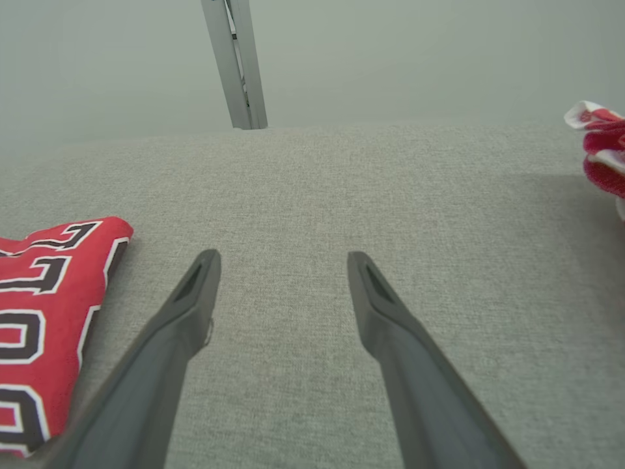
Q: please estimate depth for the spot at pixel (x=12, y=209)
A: 26.9 centimeters
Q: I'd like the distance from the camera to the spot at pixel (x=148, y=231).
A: 23.2 centimeters
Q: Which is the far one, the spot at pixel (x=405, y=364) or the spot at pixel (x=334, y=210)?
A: the spot at pixel (x=334, y=210)
